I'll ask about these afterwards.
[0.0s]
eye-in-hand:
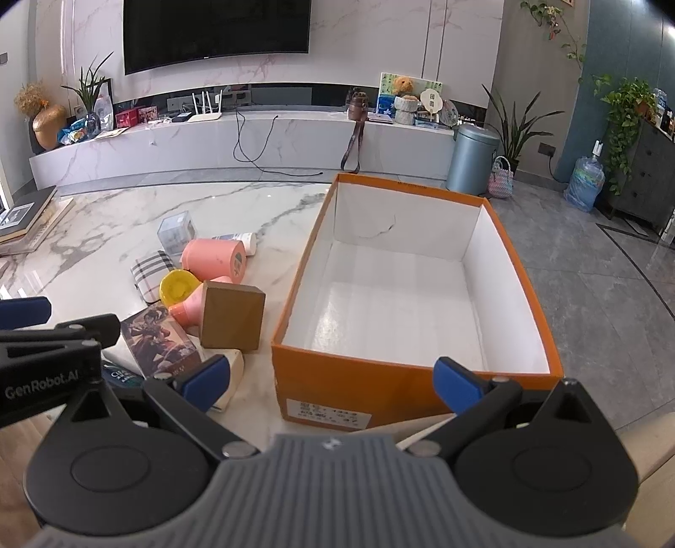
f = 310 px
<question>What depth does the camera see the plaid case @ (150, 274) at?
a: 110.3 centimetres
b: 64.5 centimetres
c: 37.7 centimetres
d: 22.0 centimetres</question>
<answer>c</answer>
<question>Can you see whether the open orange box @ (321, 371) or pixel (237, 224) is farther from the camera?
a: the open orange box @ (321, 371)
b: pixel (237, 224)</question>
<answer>b</answer>
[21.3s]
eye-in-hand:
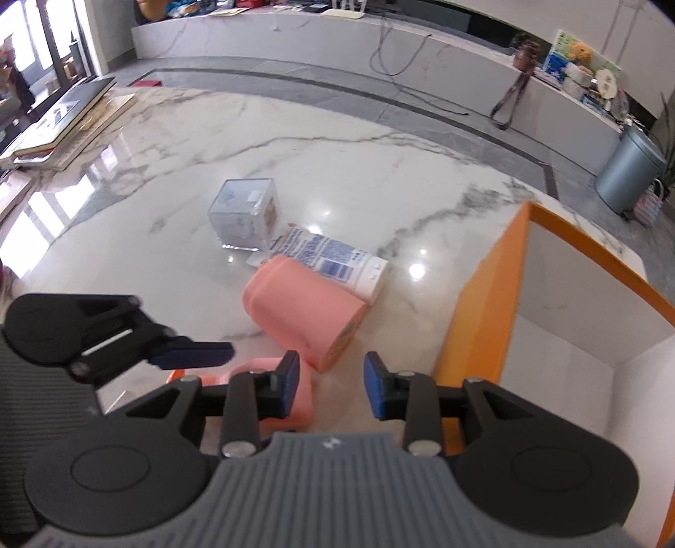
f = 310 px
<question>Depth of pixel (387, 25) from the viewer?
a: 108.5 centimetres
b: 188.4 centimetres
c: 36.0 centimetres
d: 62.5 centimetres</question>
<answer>a</answer>
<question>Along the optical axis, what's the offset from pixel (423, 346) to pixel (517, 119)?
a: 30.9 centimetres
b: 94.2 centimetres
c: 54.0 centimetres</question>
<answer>b</answer>
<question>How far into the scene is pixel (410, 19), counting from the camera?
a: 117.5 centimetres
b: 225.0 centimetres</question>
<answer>a</answer>
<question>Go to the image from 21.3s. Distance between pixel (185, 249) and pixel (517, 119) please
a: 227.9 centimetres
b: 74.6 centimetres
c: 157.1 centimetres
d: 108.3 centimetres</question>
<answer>c</answer>
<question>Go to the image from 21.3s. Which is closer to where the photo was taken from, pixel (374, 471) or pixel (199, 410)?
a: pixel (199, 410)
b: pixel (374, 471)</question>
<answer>b</answer>
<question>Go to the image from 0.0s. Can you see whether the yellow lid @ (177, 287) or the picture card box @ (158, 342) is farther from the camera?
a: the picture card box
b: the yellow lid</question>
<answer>b</answer>
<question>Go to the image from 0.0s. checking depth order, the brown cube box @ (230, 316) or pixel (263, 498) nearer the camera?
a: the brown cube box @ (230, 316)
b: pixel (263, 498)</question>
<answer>b</answer>
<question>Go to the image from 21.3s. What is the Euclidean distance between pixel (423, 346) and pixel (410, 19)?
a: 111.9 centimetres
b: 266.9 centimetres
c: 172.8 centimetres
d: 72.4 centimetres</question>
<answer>c</answer>
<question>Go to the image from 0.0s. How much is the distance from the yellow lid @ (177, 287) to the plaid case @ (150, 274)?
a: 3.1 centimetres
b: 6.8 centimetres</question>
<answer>b</answer>
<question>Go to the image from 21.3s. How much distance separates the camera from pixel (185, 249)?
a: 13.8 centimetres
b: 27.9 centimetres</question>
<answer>b</answer>
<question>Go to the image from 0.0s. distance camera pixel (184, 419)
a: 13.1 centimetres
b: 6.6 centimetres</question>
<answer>b</answer>
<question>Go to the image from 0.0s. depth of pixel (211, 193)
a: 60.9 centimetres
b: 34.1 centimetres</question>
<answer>a</answer>
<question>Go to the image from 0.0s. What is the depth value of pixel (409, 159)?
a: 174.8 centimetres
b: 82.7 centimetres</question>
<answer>a</answer>
